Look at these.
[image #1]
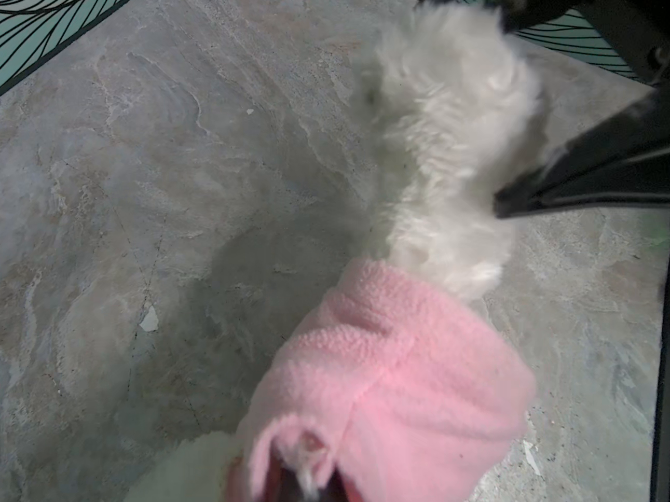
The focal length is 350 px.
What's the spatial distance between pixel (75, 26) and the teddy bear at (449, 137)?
0.575 metres
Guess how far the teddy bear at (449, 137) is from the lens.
0.125 metres
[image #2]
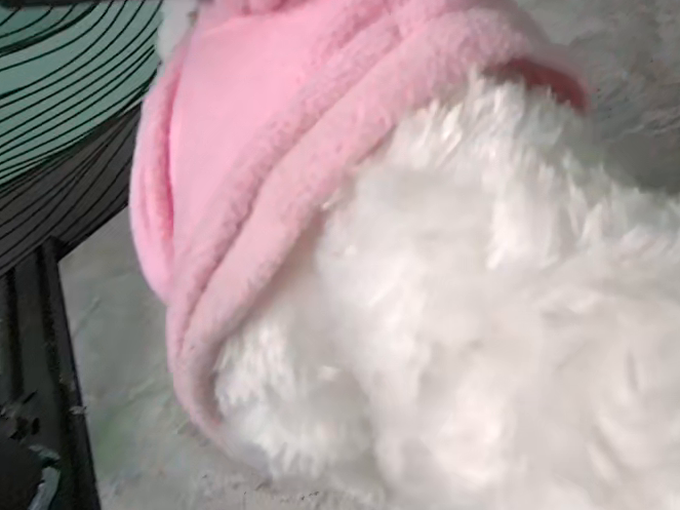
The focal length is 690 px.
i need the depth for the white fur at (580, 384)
0.083 metres
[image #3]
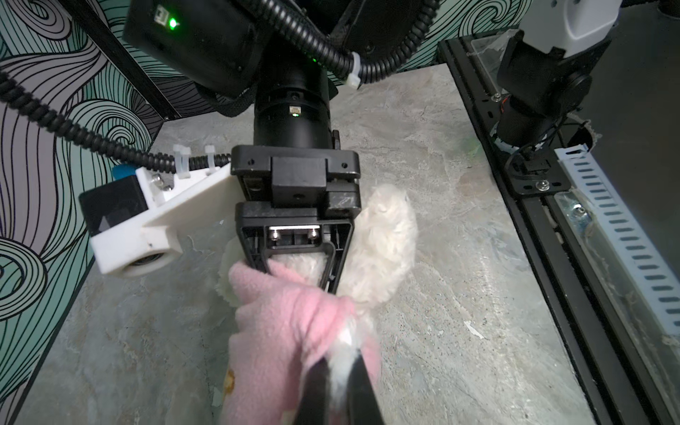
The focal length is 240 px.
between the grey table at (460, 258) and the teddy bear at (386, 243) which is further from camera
the grey table
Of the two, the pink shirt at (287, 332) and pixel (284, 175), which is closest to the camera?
the pink shirt at (287, 332)
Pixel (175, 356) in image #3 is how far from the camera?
0.327 metres
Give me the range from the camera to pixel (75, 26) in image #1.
0.461 metres
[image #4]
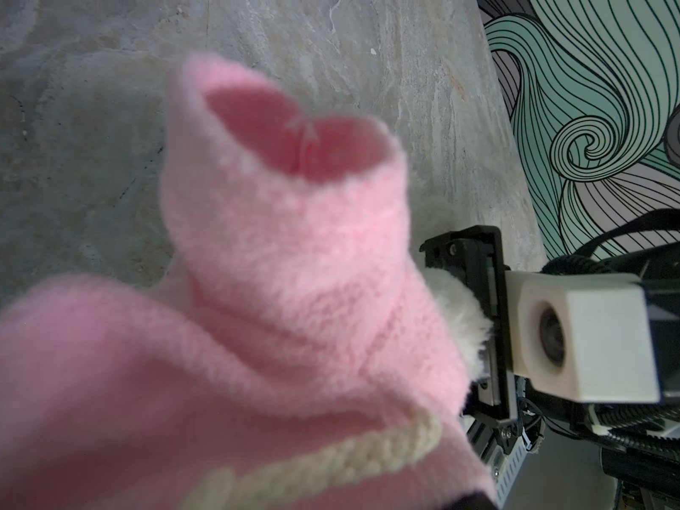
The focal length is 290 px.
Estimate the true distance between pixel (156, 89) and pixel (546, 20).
0.643 metres
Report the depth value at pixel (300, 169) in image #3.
0.115 metres
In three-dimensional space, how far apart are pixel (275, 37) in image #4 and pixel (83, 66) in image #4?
0.150 metres
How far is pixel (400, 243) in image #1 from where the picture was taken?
0.120 metres
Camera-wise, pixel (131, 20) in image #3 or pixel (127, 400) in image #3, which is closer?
pixel (131, 20) in image #3
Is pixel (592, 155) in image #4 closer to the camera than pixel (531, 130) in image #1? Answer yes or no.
no
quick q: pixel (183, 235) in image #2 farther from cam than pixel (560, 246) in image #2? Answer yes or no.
yes
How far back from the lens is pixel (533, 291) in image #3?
0.281 metres
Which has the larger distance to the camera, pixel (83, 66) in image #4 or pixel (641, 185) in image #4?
pixel (641, 185) in image #4
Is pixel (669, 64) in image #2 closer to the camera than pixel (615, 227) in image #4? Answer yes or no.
yes
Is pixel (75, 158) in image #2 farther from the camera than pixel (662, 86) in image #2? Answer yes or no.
yes
